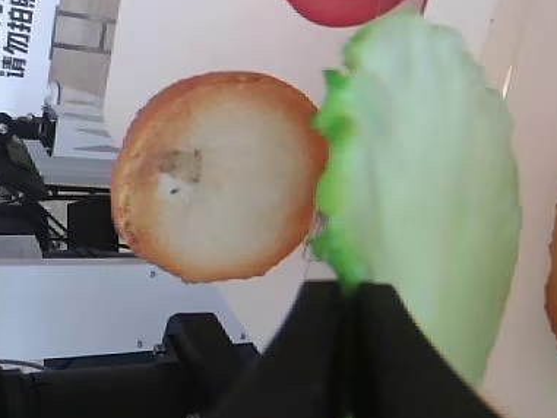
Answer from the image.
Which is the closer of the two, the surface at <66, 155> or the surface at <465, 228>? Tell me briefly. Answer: Should be the surface at <465, 228>.
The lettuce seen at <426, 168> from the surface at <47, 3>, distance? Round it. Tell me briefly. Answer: Close to 258 cm.
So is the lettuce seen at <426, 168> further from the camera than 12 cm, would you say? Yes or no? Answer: yes
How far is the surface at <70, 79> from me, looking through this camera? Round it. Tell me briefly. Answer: Close to 342 cm.
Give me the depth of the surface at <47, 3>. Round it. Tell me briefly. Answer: 251 cm, roughly.
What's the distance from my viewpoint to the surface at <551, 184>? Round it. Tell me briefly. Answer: Roughly 22 cm.
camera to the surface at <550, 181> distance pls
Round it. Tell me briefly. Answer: Around 22 cm.
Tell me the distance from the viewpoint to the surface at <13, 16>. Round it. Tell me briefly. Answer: It's 247 cm away.
